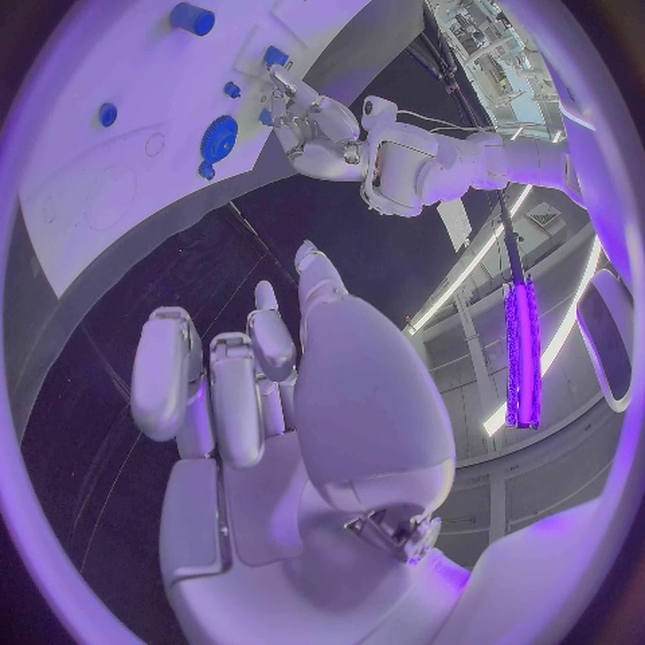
distance from camera to the point at (x=462, y=390), in cm? Roughly is fine. Say it as you would aloud.
Answer: Two hundred nineteen centimetres
Which is more close to camera, the point at (x=411, y=255) or the blue gear at (x=218, y=139)?
Answer: The blue gear at (x=218, y=139)
What's the distance from my viewpoint to the point at (x=437, y=246), in cm? Roughly is fine. Say it as you would aloud.
Answer: One hundred centimetres
Compared with the point at (x=393, y=300), is the point at (x=270, y=172) closer to the camera? Return a boolean.
Answer: True
Give the 3D distance separating the point at (x=393, y=300) and the blue gear at (x=218, y=139). Measure in cm. Roughly is fine. Say it as you would aloud.
Answer: One hundred seventeen centimetres
I'd like to know the distance between the point at (x=269, y=133) and the point at (x=298, y=190). Measure in cm. Roughly is fine. Say it as you would aloud.
Answer: Sixty-six centimetres
what depth is the point at (x=298, y=190) at
Measure in cm. Roughly is fine. Say it as you would aloud.
Answer: Eighty-nine centimetres
